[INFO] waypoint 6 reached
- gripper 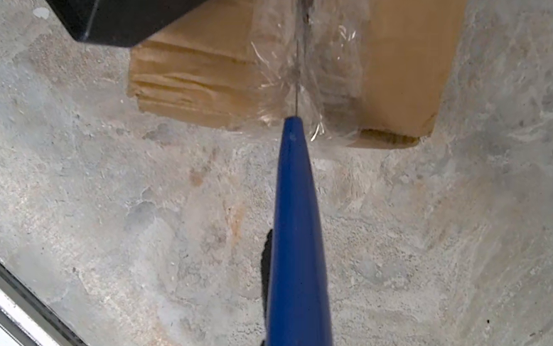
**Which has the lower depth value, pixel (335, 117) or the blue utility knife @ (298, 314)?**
The blue utility knife @ (298, 314).

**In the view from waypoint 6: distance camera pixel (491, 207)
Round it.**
15 in.

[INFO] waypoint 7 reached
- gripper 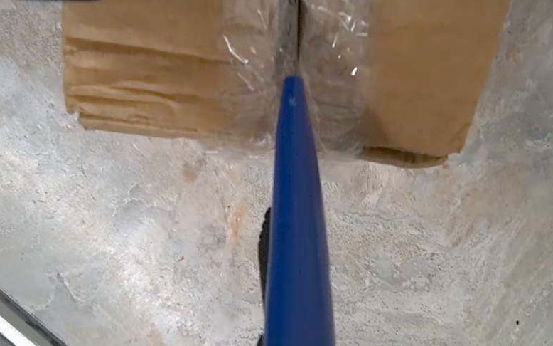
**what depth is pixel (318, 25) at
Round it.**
6 in.

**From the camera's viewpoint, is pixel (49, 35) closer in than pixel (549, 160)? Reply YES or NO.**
YES.

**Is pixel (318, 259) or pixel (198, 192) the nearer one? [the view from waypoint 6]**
Pixel (318, 259).

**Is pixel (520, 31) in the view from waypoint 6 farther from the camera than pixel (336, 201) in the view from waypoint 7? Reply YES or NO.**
YES.

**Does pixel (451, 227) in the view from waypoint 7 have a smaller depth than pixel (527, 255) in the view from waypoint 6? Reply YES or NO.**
YES.

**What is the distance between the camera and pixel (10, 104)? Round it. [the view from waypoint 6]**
13 in.

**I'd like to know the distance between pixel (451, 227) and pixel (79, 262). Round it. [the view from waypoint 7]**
10 in.

